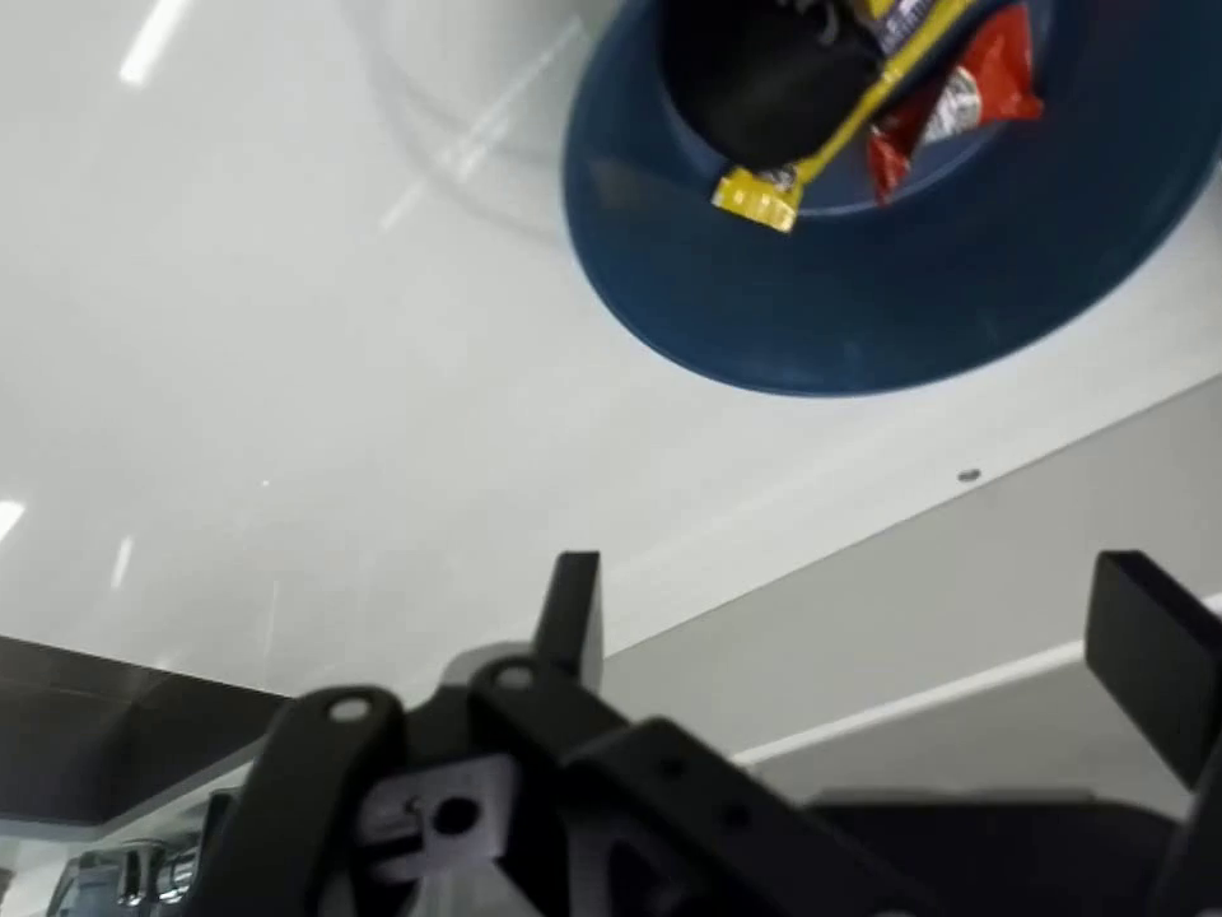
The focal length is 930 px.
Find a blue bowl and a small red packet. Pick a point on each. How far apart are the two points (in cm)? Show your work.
Blue bowl: at (871, 303), depth ≈ 31.4 cm
Small red packet: at (979, 93), depth ≈ 27.1 cm
Gap in the image plane ≈ 5.8 cm
Depth gap = 31.4 − 27.1 = 4.3 cm
Distance = √(gap in the image plane² + depth gap²) = √(5.8² + 4.3²) = 7.2 cm
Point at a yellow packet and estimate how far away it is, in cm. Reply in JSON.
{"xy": [752, 195], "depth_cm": 29.9}
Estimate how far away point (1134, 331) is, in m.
0.407
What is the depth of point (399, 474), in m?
0.469
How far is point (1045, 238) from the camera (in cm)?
28.5
